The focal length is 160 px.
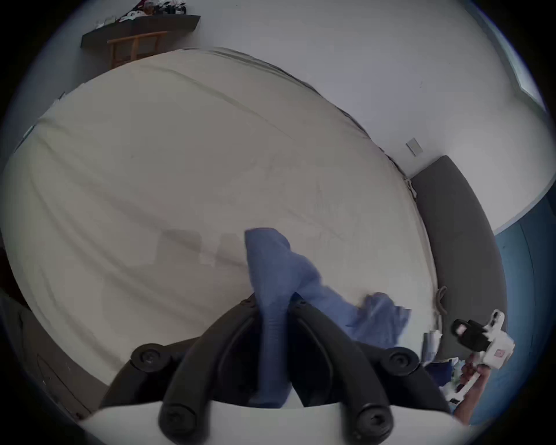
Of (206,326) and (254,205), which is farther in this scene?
(254,205)

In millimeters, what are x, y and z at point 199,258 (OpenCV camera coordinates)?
(-98, 44, 188)

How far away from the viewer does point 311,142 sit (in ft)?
1.524

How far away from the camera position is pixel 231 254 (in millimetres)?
212

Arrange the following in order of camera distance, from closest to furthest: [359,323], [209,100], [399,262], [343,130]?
[359,323]
[209,100]
[399,262]
[343,130]

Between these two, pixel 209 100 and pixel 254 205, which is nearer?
pixel 254 205

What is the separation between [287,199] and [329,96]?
3.691ft

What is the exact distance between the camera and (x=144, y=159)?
0.634ft

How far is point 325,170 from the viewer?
426mm

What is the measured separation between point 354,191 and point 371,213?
0.096 metres

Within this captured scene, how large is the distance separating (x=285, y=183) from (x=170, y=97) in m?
0.371

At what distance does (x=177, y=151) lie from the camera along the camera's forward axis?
23.0 centimetres

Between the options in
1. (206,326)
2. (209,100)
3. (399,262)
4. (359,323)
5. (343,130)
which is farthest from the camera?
(343,130)

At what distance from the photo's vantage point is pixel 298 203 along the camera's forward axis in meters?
0.316

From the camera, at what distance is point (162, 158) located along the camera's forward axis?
8.32 inches

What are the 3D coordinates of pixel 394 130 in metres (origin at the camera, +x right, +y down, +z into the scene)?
(0.923, -0.734, 0.958)

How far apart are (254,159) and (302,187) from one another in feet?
0.373

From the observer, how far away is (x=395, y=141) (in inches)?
40.41

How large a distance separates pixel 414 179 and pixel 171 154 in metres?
1.749

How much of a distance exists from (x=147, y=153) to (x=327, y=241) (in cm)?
36.4

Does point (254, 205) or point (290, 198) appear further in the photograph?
point (290, 198)

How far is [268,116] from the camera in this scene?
414 millimetres

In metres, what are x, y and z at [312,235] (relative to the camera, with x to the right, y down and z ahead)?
(0.063, 0.023, 0.299)
